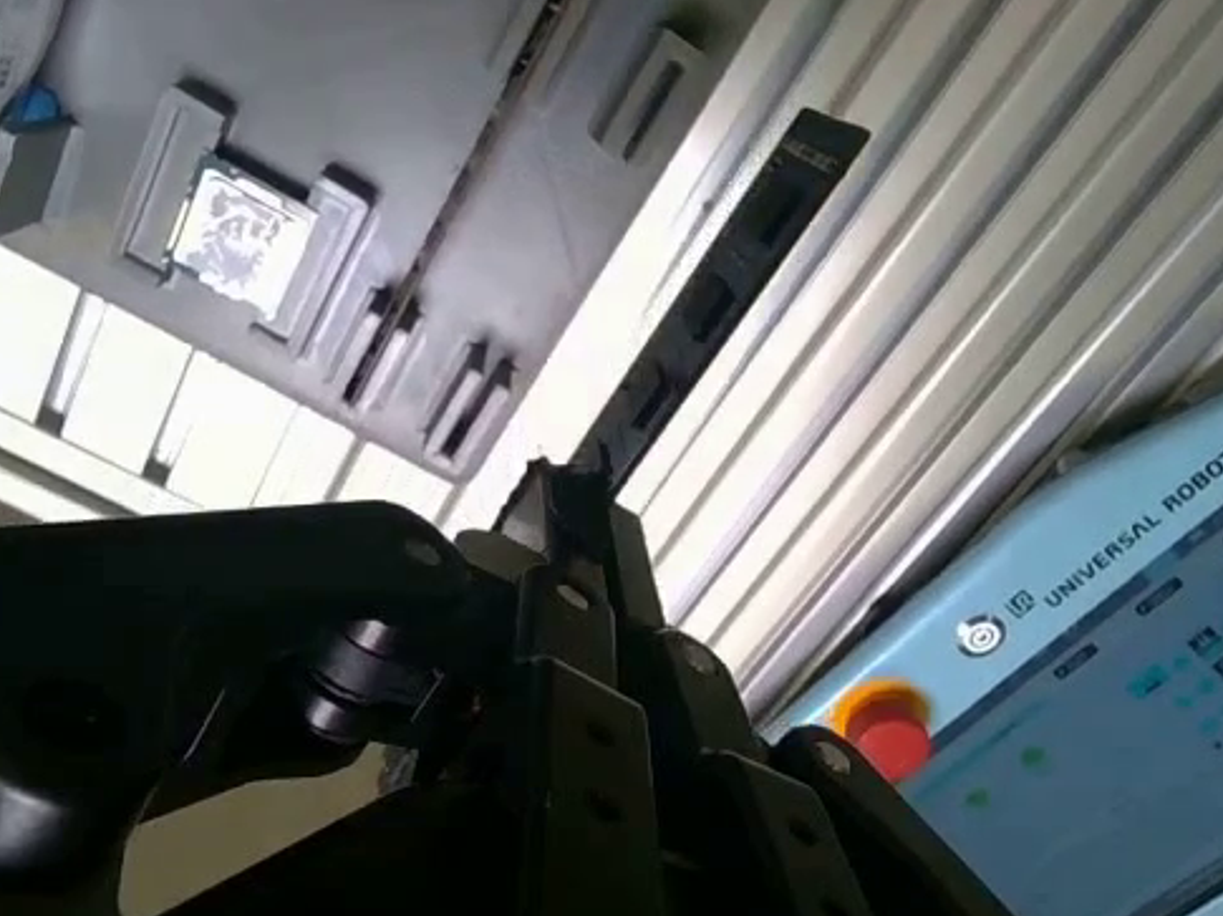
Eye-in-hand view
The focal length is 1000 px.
Prompt: So how far is the ram located at [752, 246] from the slatted table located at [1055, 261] (inches)? Leave out the unit.
Response: 9

Prompt: The slatted table and the ram: which one is nearer to the camera?
Response: ram

